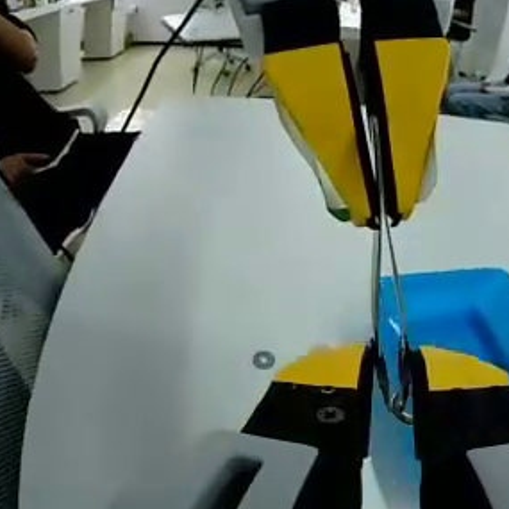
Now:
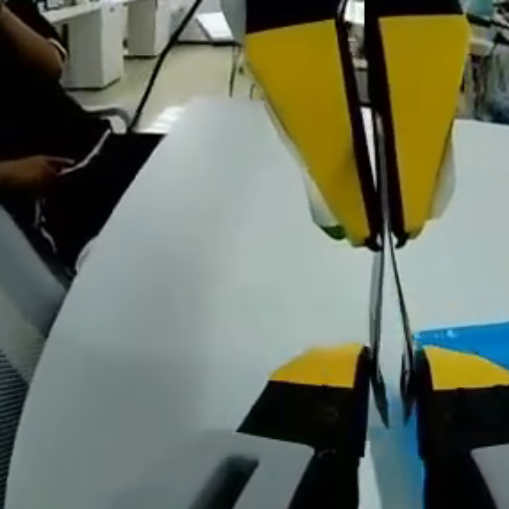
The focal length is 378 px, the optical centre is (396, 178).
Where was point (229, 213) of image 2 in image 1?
[210, 196]
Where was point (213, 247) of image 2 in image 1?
[199, 224]
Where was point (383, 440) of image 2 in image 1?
hidden
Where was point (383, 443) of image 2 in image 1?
hidden
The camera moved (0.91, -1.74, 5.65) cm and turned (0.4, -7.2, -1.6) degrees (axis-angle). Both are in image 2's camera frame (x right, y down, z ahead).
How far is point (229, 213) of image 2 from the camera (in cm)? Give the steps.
In image 1: (210, 196)
Lens distortion: too large to triangulate
Depth ≈ 35.9 cm
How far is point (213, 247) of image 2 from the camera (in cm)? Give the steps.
In image 1: (199, 224)
Lens distortion: too large to triangulate
Depth ≈ 31.2 cm
